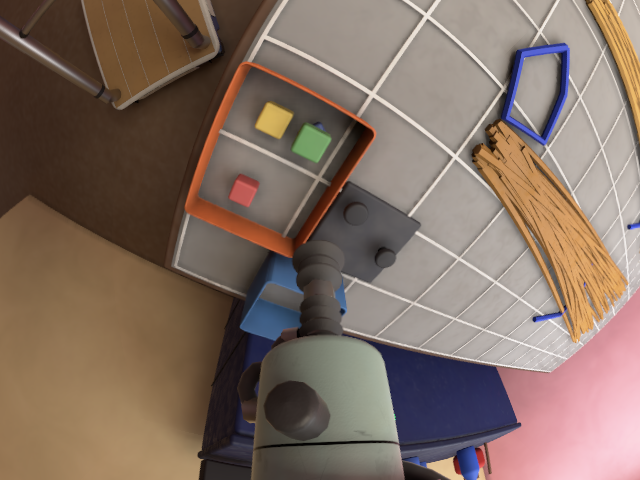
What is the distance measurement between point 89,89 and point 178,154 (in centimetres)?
51.3

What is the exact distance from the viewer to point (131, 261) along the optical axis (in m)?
1.29

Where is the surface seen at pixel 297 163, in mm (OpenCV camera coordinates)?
(-31, -106, 356)

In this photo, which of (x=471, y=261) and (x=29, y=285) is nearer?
(x=471, y=261)

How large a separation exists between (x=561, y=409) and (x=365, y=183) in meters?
2.17

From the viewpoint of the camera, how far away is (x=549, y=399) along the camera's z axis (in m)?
1.15

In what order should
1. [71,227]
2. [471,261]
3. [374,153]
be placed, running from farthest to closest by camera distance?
[71,227] → [471,261] → [374,153]

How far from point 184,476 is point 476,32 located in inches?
59.51

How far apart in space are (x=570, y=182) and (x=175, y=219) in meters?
0.78

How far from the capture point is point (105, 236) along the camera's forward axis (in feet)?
4.10

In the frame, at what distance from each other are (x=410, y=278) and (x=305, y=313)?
0.44 m

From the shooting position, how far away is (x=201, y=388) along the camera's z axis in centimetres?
102.1

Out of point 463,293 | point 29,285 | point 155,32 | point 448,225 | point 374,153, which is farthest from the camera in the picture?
point 29,285

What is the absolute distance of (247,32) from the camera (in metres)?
0.25

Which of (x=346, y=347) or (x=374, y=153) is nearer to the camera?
(x=346, y=347)

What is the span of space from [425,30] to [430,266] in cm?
40.2

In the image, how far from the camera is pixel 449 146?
1.123 feet

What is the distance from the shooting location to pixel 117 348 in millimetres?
906

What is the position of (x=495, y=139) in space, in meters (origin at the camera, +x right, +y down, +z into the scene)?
(0.264, -0.151, 0.317)

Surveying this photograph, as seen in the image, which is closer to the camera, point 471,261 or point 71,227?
point 471,261

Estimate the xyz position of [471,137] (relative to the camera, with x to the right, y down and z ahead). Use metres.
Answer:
(0.228, -0.154, 0.332)

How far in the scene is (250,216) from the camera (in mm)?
402

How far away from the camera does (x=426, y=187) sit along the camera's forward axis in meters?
0.38
